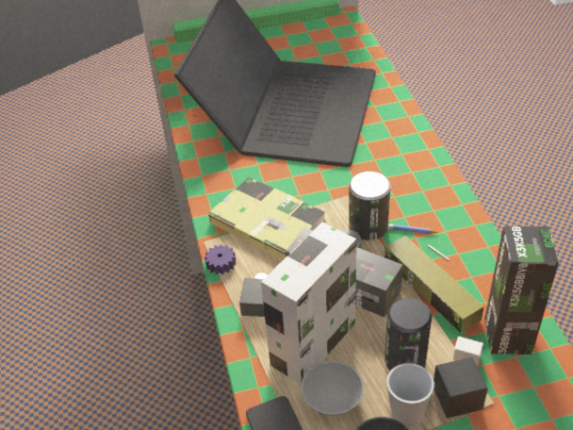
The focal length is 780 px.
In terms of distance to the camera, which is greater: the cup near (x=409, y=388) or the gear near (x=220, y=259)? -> The gear.
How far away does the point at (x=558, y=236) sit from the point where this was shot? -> 2.65 metres.
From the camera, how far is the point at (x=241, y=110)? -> 1.67 metres.
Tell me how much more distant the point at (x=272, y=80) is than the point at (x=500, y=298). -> 0.64 metres.
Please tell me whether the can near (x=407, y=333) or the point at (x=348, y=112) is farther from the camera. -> The point at (x=348, y=112).
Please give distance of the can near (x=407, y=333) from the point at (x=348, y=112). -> 0.69 metres.
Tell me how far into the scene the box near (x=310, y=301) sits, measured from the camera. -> 1.12 metres.
